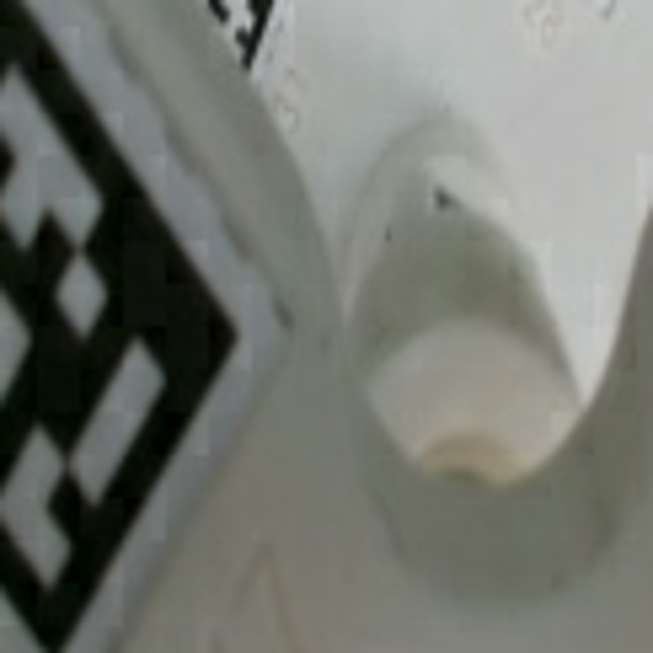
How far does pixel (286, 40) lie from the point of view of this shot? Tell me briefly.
It's about 20.3 centimeters away.
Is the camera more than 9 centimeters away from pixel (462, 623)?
no
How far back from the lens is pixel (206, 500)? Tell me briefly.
About 6.2 centimeters.
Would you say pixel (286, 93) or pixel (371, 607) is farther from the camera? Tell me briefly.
Pixel (286, 93) is further away.
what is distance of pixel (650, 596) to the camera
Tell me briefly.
About 6.3 centimeters.
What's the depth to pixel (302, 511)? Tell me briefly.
6.3 centimeters or so.
